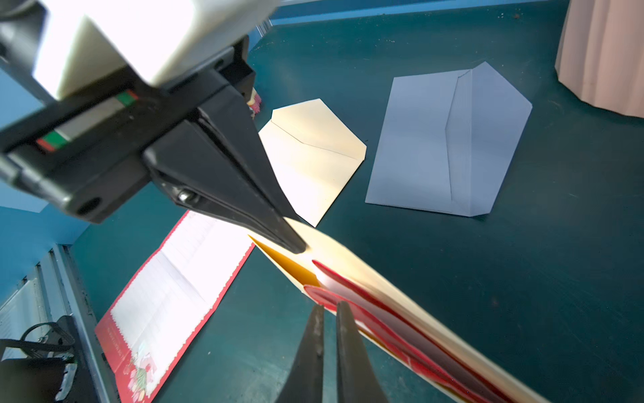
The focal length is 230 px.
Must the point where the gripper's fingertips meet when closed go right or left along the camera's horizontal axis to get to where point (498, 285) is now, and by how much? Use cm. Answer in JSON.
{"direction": "right", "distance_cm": 15.5}

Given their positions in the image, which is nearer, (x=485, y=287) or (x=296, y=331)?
(x=485, y=287)

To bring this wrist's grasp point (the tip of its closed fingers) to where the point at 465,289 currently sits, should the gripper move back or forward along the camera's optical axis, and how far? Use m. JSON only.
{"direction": "forward", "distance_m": 0.110}

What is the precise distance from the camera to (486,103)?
0.29 metres

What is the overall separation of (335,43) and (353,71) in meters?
0.13

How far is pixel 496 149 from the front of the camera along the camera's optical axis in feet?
0.85

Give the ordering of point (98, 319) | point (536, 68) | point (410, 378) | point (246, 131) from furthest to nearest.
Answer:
point (98, 319), point (536, 68), point (410, 378), point (246, 131)

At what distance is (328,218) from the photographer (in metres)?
0.29

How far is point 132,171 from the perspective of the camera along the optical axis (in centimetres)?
8.7

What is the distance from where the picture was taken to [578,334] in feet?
0.55

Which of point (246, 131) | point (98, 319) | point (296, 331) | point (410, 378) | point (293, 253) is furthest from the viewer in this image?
point (98, 319)

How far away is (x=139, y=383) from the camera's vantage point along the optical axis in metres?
0.26

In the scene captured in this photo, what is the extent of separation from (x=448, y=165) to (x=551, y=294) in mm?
141

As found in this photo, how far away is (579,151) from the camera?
23.1 centimetres

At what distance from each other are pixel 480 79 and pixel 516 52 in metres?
0.07

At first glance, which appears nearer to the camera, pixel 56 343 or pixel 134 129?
pixel 134 129

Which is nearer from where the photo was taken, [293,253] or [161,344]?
[293,253]

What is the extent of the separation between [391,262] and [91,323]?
442 mm

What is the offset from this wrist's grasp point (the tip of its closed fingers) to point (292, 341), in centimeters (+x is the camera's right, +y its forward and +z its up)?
(-3.0, 13.7, -9.4)

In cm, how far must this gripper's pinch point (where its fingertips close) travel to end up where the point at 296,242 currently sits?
3.8

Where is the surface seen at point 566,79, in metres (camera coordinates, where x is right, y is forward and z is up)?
(0.279, 0.256, 0.116)

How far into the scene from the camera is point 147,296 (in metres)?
0.32

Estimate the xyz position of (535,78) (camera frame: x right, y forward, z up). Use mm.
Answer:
(278, 293, 135)

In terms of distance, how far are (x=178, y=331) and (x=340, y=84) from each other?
17.22 inches

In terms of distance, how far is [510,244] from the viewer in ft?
0.69

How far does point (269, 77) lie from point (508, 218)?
1.728ft

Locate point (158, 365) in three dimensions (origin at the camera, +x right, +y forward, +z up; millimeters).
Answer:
(-191, 264, -191)
